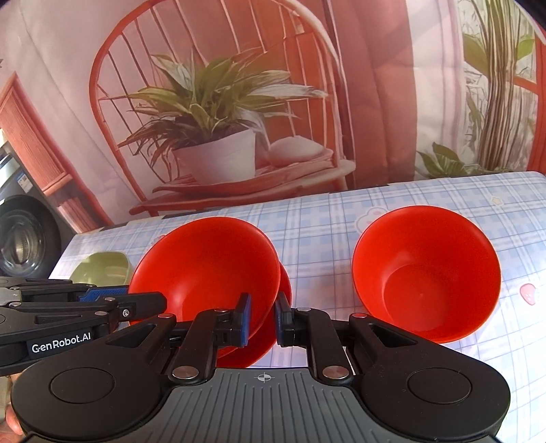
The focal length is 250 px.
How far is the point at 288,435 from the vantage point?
0.124 feet

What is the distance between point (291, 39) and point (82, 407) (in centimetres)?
37.6

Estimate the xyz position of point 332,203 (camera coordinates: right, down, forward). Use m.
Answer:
(0.087, -0.041, 0.300)

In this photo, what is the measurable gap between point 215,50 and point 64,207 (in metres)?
0.545

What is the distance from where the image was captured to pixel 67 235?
1123 mm

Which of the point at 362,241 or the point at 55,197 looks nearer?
the point at 362,241

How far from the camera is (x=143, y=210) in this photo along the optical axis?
0.525 m

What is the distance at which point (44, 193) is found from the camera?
1.607 feet

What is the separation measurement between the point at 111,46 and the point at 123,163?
0.234 meters

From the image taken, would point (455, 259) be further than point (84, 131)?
No

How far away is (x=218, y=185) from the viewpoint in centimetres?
44.8

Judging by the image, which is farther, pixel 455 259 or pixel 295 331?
pixel 455 259

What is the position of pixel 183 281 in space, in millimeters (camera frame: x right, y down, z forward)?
(-62, 35, 195)

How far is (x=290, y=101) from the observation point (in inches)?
12.88

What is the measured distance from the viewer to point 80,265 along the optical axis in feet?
1.047

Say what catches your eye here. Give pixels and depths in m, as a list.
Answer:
- deeper red bowl [427,276]: 0.187 m
- wide red bowl [208,269]: 0.197 m
- green plate [102,269]: 0.318 m

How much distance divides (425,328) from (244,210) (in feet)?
0.859

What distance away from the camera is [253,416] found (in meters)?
0.043
